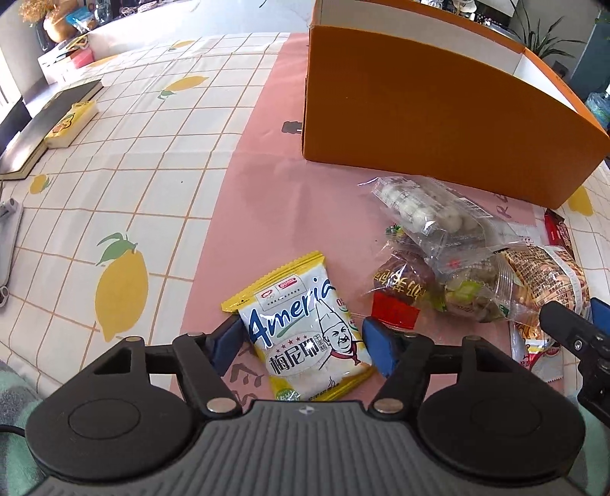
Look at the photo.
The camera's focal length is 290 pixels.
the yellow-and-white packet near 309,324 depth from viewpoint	14cm
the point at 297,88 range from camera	28cm
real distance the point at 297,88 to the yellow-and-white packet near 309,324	26cm
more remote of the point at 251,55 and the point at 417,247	the point at 251,55
